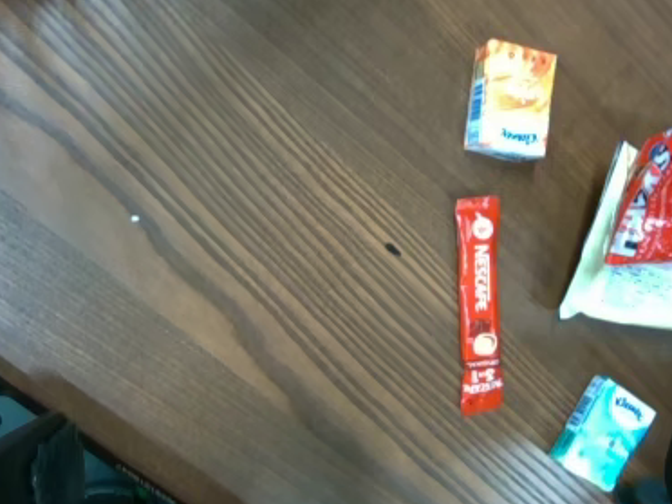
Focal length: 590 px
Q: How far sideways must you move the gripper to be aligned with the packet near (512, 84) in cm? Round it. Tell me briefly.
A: 9 centimeters right or so.
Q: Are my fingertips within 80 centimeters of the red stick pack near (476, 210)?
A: yes
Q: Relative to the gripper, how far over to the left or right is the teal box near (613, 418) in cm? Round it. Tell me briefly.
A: From here, 18 centimeters right.
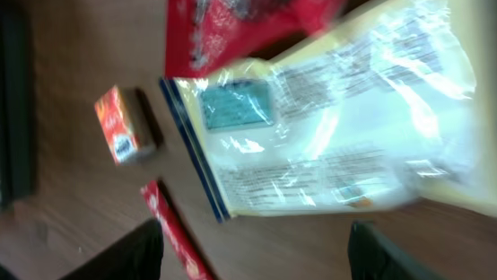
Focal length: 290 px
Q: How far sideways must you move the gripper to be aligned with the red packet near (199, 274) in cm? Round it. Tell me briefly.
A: 6 centimeters left or so.
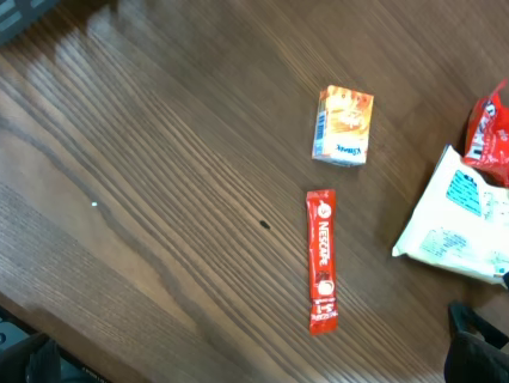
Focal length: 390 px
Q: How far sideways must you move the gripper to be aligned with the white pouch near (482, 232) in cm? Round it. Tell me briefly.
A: 26 centimeters right or so.
